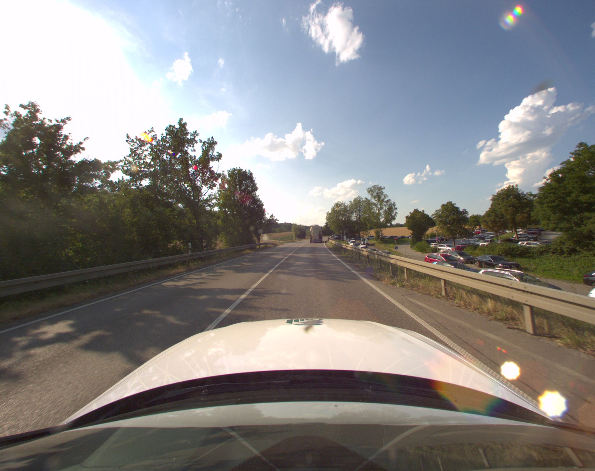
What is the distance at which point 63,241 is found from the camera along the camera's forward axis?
346 inches

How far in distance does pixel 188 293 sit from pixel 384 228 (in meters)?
59.9

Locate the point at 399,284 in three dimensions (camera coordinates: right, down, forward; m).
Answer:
(2.89, 1.46, 6.55)

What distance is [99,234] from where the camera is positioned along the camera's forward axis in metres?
10.0

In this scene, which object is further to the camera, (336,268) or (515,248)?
(515,248)

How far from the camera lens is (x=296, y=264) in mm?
11862

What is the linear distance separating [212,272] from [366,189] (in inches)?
2156

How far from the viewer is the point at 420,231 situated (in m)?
54.5

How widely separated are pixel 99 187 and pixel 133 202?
516 cm

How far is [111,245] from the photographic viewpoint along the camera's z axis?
10.6m

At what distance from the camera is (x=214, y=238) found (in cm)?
2095

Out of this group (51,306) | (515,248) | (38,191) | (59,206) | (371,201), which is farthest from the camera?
(371,201)

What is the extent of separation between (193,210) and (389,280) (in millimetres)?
16839

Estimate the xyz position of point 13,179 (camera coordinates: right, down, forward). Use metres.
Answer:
(-10.87, -2.04, 8.40)

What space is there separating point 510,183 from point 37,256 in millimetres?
68919

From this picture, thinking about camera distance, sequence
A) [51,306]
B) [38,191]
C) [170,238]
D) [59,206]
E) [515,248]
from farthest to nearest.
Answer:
[515,248], [170,238], [59,206], [38,191], [51,306]

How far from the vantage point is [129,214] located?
38.6 feet

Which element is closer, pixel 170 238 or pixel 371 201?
pixel 170 238

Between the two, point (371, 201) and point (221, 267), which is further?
point (371, 201)

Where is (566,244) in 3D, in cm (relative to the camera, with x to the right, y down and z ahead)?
(3007, 114, 2529)

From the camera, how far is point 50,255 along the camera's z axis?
7143mm

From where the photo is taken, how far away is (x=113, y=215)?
10694 millimetres

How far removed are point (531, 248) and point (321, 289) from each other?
122ft
